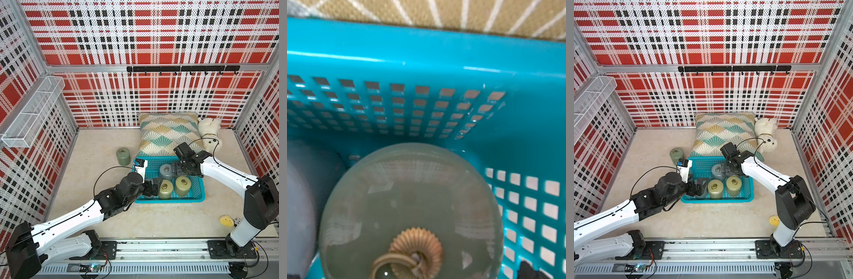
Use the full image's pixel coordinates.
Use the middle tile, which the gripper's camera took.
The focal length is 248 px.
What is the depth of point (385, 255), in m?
0.10
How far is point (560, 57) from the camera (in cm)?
9.1
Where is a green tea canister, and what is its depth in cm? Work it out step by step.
Location: (410, 203)
Edges: (319, 241), (503, 241)
Size in pixels = 503 - 319 = 184 px
True size ≈ 7.8 cm
Depth = focal length · true size / size in pixels = 248 · 7.8 / 184 = 10.5 cm
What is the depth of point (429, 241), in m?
0.10
